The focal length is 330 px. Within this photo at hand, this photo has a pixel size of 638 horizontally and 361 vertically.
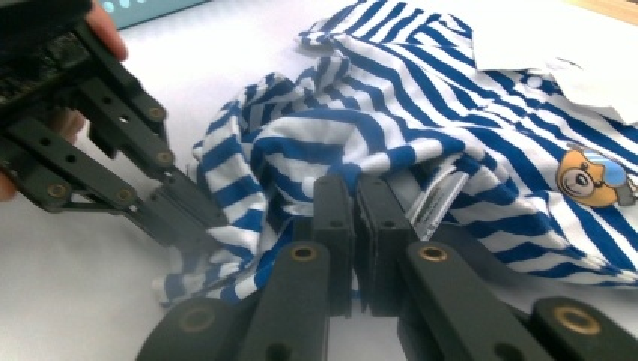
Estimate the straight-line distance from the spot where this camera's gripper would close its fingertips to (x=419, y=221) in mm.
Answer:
27

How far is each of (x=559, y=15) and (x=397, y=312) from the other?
350 mm

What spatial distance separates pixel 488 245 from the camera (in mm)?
155

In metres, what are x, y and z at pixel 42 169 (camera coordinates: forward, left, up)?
(0.124, 0.105, 0.004)

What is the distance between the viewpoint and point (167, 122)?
231mm

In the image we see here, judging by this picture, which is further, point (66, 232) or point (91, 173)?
point (66, 232)

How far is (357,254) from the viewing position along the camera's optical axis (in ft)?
0.287

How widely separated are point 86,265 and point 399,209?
168 mm

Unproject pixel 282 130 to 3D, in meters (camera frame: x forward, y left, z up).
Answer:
(0.146, 0.016, 0.022)

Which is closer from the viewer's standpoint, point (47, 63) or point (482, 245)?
point (47, 63)

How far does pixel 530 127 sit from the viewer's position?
20.5 centimetres

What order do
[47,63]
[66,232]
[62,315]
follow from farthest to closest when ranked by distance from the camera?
1. [66,232]
2. [62,315]
3. [47,63]

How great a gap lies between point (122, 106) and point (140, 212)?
4.8 cm

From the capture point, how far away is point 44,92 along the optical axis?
128mm

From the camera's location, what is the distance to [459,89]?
23.1cm

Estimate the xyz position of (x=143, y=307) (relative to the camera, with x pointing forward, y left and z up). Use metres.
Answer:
(0.153, 0.082, -0.060)

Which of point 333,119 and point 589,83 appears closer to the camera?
point 333,119

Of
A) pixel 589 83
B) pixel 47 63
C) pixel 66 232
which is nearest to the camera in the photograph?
pixel 47 63

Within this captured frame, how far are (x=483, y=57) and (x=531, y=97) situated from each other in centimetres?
4.6

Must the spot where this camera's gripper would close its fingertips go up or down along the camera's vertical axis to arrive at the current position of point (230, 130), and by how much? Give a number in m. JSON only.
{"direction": "up", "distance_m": 0.027}

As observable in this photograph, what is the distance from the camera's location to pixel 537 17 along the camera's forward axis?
0.299 m

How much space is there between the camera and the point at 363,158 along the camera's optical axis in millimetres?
126

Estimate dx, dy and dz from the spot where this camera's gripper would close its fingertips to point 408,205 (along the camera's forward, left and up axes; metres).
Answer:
(0.007, -0.024, -0.003)

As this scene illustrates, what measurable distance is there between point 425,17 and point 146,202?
288 mm

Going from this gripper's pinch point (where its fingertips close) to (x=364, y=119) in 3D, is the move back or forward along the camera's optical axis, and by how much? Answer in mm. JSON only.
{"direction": "forward", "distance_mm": 27}

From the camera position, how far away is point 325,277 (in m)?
0.061

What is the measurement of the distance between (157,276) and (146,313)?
0.059 feet
